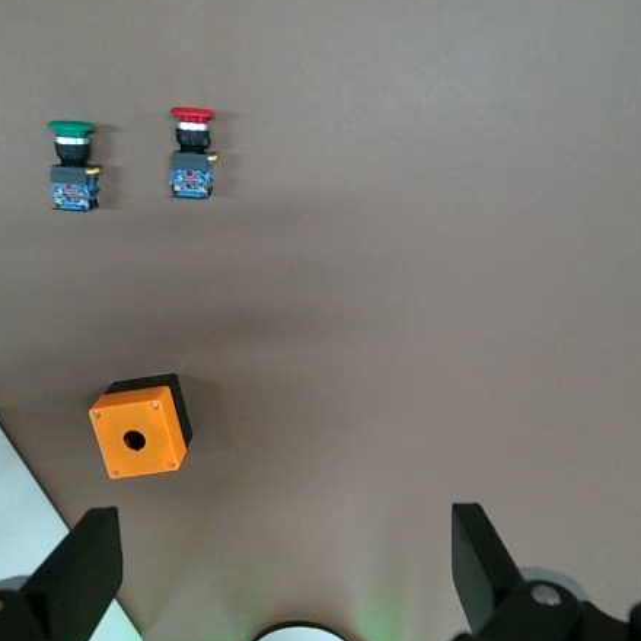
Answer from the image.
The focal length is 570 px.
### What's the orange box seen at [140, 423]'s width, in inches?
~3.5 inches

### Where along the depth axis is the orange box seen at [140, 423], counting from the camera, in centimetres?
~53.9 centimetres

